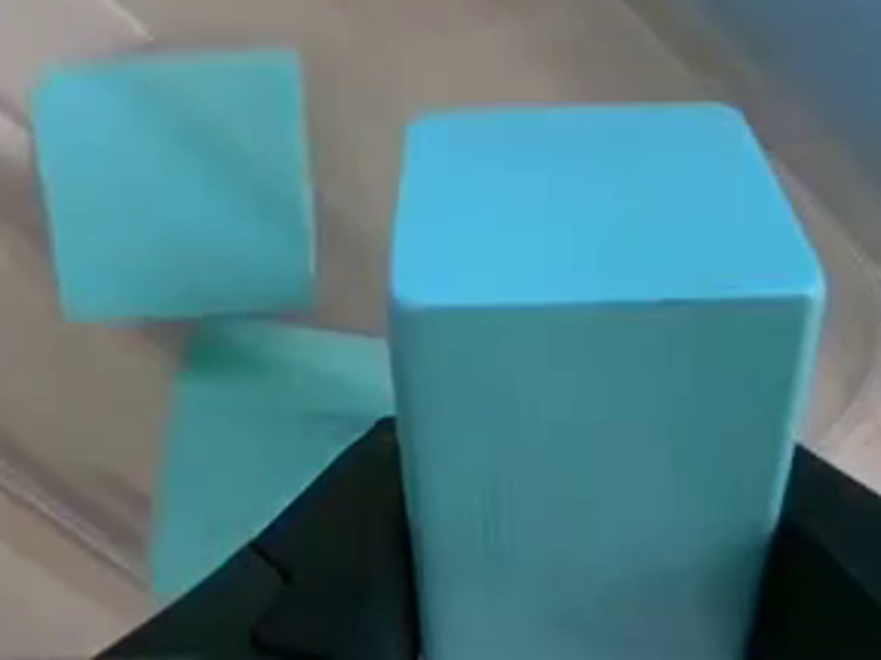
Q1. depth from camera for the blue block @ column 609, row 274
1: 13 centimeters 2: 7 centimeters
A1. 2

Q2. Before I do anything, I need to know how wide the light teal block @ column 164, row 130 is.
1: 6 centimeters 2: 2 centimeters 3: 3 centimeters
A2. 3

